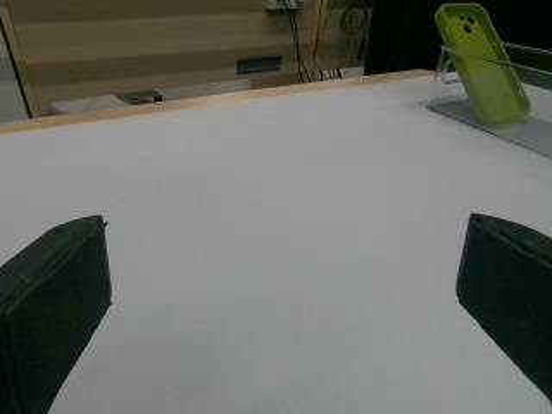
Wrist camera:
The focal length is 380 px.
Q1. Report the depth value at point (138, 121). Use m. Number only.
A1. 0.407

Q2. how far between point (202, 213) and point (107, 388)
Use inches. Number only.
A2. 5.4

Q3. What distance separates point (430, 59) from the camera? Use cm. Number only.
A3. 146.8

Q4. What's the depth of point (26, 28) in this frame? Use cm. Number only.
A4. 112.9

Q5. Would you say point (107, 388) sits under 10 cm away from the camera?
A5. No.

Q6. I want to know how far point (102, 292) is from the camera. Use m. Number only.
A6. 0.084

